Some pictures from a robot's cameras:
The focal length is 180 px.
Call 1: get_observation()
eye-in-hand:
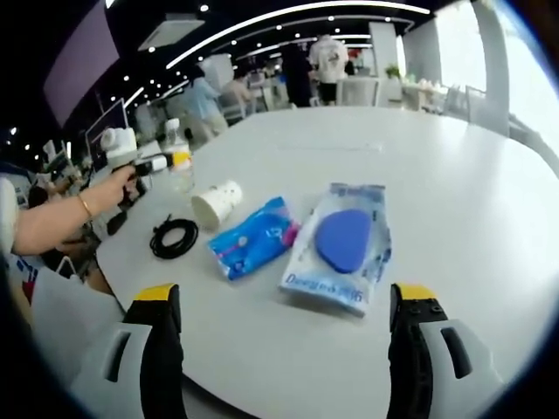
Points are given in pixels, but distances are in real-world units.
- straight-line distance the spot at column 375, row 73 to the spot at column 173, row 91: 227.6 in.
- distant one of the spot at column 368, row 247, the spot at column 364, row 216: The spot at column 364, row 216.
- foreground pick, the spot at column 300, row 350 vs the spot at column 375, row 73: The spot at column 300, row 350.
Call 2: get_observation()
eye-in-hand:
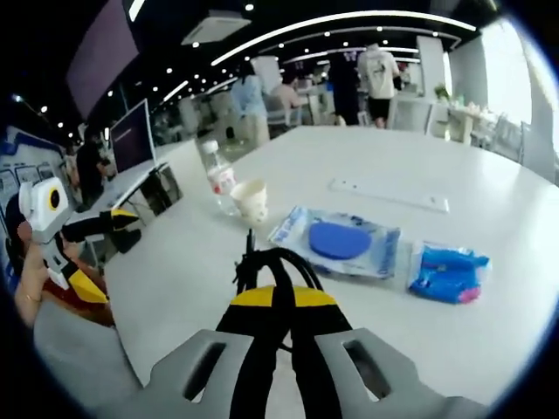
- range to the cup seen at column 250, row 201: 12.9 in.
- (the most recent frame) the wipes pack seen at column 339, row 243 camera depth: 11.0 in.
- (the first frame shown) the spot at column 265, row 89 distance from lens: 126.2 in.
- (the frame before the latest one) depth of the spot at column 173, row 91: 155.4 in.
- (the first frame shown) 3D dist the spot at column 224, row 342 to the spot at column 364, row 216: 10.1 in.
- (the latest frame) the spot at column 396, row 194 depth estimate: 14.2 in.
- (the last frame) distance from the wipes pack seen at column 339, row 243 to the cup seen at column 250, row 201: 6.6 in.
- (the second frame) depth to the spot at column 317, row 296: 3.6 in.
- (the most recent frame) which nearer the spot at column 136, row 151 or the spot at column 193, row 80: The spot at column 136, row 151.
